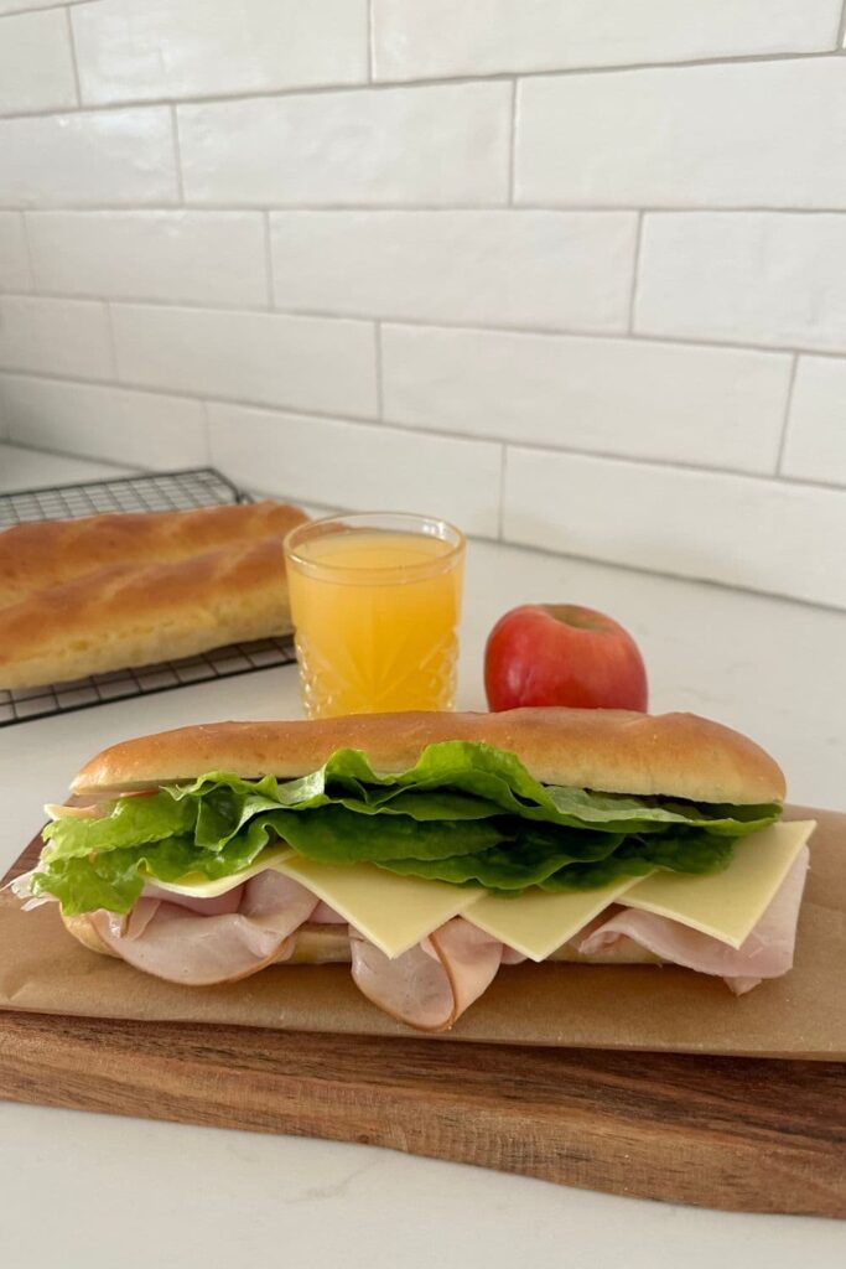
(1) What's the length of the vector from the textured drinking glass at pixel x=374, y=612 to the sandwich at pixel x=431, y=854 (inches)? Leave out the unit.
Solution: 6.3
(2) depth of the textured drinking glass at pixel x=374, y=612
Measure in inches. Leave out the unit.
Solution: 23.0
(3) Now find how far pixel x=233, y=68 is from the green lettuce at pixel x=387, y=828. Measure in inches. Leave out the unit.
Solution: 22.2
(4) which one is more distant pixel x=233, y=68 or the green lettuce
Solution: pixel x=233, y=68
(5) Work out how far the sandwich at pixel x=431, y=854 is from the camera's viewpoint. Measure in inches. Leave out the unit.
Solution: 17.8
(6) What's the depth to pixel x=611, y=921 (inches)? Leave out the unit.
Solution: 17.8
